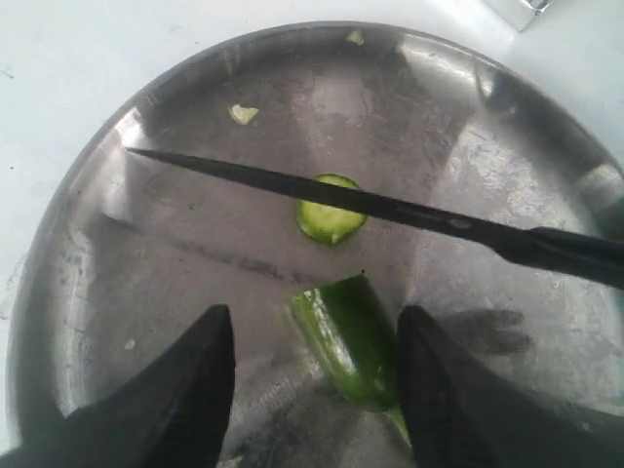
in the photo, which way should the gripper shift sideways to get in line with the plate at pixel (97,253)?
left
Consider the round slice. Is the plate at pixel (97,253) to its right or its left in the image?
left
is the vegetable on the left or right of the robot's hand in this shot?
right
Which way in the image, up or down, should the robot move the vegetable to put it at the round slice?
up
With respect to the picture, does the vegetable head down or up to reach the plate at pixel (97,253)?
up
